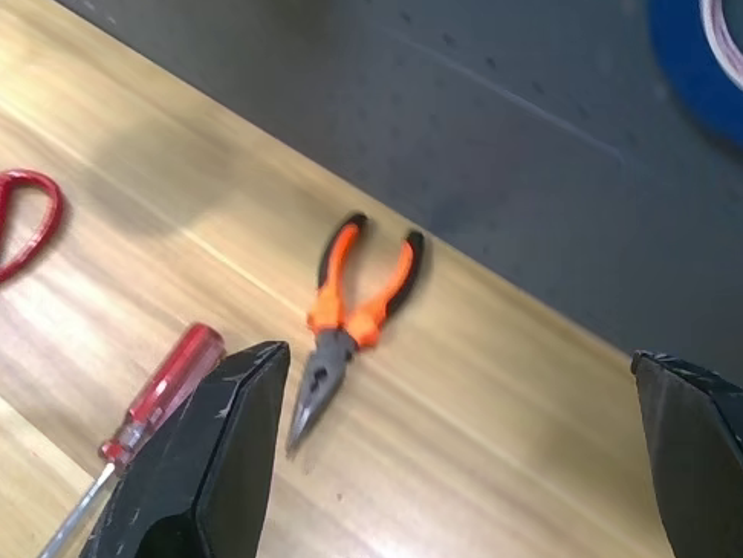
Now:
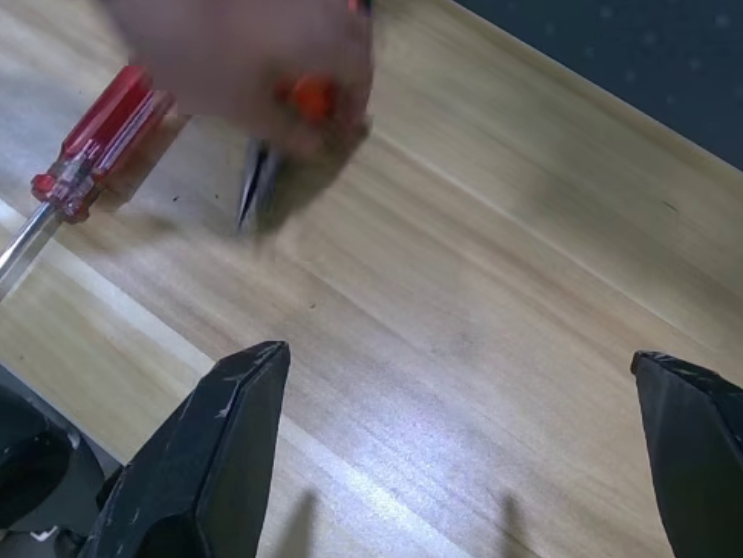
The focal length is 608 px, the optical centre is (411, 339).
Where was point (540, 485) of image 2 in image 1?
out of view
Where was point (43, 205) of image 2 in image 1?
[109, 467]
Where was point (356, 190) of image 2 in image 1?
[388, 445]
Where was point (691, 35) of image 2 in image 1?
[676, 320]
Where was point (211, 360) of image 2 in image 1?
out of view
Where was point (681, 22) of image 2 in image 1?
[667, 310]
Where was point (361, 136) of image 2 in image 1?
hidden
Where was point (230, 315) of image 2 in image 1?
out of view
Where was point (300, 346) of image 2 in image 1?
out of view
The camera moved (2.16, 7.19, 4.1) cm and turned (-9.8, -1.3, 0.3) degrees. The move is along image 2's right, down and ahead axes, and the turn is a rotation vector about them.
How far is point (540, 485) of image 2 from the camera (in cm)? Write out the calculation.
Match in image 1: out of view, so can't triangulate
Depth ≈ 24.5 cm
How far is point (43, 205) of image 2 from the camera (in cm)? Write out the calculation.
Match in image 1: (109, 467)
Lens distortion: small
Without the rotation = (109, 467) rotated by (9.8, 1.3, -0.3) degrees = (132, 362)
Disparity in y = 362 - 205 = 157 px
Pixels from centre = 362 - 339 = 23 px
Depth = (focal length · move down - pixels from centre · move ahead) / disparity = (608 · 7.19 - 23 · 4.1) / 157 = (4371.52 - 94.3) / 157 = 4277.22 / 157 = 27.2 cm
